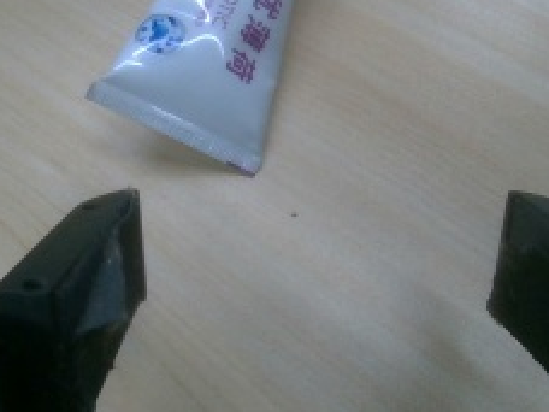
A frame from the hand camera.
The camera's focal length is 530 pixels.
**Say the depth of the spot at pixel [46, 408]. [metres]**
0.067

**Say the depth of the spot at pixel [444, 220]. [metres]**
0.135

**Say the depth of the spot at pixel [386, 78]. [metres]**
0.154

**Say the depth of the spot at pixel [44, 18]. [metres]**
0.168

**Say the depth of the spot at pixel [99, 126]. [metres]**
0.150

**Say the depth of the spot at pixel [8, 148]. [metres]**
0.148

